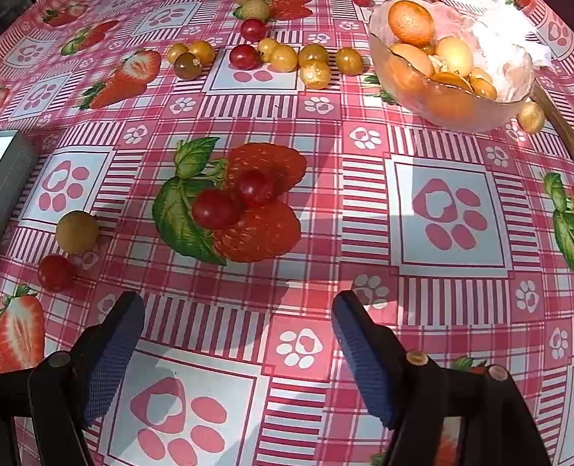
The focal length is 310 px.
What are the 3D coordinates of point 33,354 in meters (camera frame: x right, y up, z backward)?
(-0.145, -0.077, -0.128)

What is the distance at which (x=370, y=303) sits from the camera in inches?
5.51

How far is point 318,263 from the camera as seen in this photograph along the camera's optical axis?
15.0cm

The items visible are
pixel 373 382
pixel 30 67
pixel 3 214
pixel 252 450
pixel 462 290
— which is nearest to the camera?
pixel 373 382

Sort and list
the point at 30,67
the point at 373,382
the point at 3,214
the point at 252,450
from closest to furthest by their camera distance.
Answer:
the point at 373,382 → the point at 252,450 → the point at 3,214 → the point at 30,67

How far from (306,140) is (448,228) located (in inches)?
3.86

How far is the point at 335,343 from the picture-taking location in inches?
5.24

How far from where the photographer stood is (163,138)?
191 millimetres

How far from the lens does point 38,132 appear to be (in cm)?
21.2

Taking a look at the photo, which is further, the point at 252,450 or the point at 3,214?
the point at 3,214

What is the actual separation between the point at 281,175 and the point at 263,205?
0.02 m

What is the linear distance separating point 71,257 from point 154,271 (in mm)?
61

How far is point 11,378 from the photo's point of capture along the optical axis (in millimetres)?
54

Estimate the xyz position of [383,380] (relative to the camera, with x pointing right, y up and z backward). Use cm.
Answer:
(2.7, -3.9, -7.3)

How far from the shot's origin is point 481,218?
0.15 meters

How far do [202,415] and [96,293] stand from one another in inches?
3.44

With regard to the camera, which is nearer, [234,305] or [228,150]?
[234,305]

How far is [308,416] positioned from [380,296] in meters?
0.06

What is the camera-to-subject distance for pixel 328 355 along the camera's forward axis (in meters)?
0.13

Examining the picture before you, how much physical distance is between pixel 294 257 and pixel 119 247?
0.10 meters

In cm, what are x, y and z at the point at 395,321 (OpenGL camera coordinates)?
(5.2, -4.1, -13.6)

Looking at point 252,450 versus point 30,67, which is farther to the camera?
point 30,67

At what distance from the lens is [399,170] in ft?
0.56
